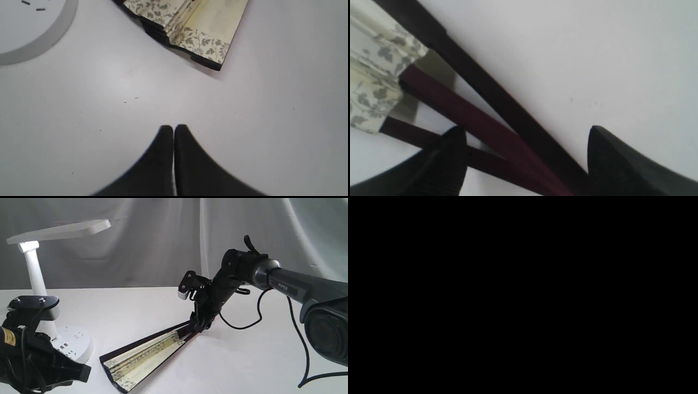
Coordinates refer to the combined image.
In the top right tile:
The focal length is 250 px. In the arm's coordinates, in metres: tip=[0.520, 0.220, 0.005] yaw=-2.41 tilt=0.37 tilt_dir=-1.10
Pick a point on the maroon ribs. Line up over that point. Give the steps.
Maroon ribs: at (458, 109)
Spot straight below the gripper: (524, 139)
Gap right in the image ≈ -0.034 m
Gap up in the image ≈ 0.016 m
Image right, in the arm's axes = (cos(yaw), sin(yaw)) = (cos(-2.41), sin(-2.41)) = (-0.744, -0.668)
Image up, in the arm's axes = (-sin(yaw), cos(yaw)) = (0.668, -0.744)
Move = gap right · image right + gap up · image up = -0.034 · (-0.744, -0.668) + 0.016 · (0.668, -0.744) = (0.036, 0.011) m
Goal = tip + move = (0.520, 0.220) + (0.036, 0.011) = (0.556, 0.231) m
Length of the move = √(0.036² + 0.011²) = 0.038 m
Lined up before moving (within 0.02 m)? 0.038 ≥ 0.02, so no
